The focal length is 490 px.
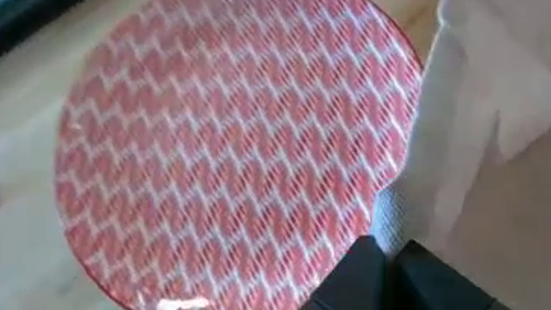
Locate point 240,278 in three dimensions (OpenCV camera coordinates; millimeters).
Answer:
(-18, 65, 260)

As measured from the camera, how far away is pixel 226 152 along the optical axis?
0.294 m

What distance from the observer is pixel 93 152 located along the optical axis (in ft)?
1.008

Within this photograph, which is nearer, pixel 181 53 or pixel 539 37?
pixel 539 37

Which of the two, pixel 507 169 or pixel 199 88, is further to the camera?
pixel 199 88

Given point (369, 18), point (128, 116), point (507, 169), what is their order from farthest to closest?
1. point (128, 116)
2. point (369, 18)
3. point (507, 169)

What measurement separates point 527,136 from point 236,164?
0.161m

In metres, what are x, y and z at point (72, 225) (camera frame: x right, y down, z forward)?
(-0.112, 0.040, 0.287)

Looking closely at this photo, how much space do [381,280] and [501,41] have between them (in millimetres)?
227

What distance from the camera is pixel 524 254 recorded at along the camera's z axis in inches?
9.08

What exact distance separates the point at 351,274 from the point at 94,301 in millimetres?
241

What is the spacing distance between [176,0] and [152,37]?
27 mm

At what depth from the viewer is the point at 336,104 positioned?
0.932ft

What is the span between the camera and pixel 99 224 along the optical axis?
29.0 centimetres

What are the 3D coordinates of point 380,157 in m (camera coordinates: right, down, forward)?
(0.058, 0.001, 0.264)

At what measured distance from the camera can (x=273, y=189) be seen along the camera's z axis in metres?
0.278

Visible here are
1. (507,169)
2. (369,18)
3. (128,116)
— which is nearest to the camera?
(507,169)

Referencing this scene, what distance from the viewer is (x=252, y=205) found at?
278mm

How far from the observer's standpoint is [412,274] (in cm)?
8.3

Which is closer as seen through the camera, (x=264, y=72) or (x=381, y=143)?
(x=381, y=143)

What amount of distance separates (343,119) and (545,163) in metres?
0.111

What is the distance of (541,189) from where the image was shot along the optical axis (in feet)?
0.783

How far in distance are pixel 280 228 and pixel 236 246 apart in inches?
1.03
